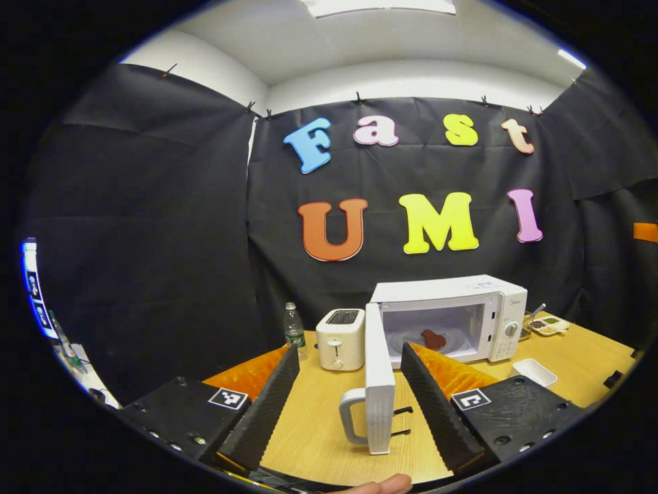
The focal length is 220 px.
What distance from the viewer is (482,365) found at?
0.406 m

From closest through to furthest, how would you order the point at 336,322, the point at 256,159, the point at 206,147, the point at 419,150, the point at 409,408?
the point at 409,408
the point at 336,322
the point at 206,147
the point at 419,150
the point at 256,159

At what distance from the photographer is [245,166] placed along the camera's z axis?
975 millimetres

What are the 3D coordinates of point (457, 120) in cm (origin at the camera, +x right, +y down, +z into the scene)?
(66.8, -79.4, 84.9)

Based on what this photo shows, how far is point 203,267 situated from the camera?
764 mm

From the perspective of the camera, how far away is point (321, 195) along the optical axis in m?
1.004

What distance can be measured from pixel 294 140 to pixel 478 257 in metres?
1.129

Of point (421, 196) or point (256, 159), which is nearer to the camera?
point (421, 196)

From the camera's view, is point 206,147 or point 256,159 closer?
point 206,147

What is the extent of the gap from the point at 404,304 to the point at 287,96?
157.8 centimetres

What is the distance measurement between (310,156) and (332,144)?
0.426 feet

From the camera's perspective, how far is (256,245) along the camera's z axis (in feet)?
3.242

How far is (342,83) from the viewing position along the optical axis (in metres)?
1.067

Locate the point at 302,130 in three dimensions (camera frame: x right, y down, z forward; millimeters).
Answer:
(-165, -723, 1048)

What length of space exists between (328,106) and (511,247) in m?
1.298

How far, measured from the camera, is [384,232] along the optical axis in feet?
3.006

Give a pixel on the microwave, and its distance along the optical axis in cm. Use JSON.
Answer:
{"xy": [452, 319], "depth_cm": 59.1}

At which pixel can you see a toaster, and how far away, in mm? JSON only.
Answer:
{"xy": [340, 329], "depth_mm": 521}

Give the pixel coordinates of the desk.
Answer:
(325, 425)

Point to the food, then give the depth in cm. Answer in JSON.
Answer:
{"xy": [432, 339], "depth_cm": 54.9}

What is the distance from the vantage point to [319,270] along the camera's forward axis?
958mm
